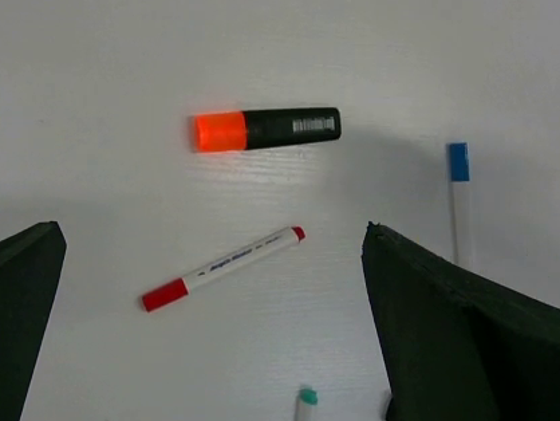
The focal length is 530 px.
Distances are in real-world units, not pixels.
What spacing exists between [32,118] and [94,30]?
71 millimetres

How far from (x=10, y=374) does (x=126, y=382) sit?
0.852ft

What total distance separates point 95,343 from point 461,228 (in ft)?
0.94

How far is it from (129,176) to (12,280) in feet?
0.78

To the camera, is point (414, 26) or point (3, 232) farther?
point (414, 26)

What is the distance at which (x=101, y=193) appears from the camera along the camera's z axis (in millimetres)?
340

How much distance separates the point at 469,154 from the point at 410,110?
62 millimetres

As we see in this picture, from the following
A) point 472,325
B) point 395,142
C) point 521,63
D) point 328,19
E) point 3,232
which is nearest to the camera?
point 472,325

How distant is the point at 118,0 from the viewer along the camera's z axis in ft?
1.09

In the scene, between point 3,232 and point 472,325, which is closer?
point 472,325

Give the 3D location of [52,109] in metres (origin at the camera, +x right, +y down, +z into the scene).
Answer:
(-0.148, -0.066, 0.326)

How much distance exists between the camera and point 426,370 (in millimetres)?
108

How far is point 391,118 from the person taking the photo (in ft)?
1.32

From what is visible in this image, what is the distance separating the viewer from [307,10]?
1.231ft

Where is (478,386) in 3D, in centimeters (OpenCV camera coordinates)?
(3.1, 2.7, 8.6)

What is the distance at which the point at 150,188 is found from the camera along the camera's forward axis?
35.0 centimetres

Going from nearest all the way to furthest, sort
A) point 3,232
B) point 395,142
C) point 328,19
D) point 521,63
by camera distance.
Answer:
point 3,232
point 328,19
point 395,142
point 521,63

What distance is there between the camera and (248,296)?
14.90 inches

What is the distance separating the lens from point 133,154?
1.131ft

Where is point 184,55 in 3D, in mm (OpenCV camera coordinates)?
(-66, -106, 350)

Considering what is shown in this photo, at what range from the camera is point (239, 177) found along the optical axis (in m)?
0.37
